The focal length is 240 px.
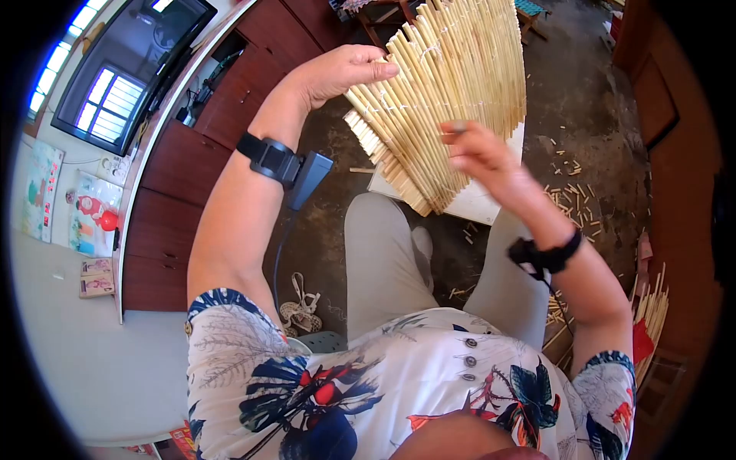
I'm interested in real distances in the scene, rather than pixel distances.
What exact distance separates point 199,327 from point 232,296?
4.8 centimetres

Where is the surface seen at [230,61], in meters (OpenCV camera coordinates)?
(-0.748, -0.892, 0.867)

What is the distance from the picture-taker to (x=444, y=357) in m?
0.212

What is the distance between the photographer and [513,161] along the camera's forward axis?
0.207m

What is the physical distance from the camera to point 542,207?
0.206m

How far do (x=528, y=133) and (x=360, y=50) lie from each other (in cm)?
92.1

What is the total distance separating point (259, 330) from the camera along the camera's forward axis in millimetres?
191

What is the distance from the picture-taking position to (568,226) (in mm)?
197

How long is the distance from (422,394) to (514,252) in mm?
223

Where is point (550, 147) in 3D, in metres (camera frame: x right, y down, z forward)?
(0.748, -0.331, 0.723)

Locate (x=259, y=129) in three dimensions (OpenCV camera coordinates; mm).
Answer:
(-108, -96, 199)

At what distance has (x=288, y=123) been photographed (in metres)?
0.205

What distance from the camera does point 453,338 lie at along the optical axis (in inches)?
9.29

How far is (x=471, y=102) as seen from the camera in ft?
1.198

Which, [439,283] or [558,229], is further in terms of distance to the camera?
[439,283]

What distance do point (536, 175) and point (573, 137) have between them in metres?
0.311

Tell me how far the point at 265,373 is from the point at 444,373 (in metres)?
0.170

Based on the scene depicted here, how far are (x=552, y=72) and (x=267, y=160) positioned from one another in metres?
1.305

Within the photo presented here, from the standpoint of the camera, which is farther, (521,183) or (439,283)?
(439,283)

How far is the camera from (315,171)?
24.2 centimetres
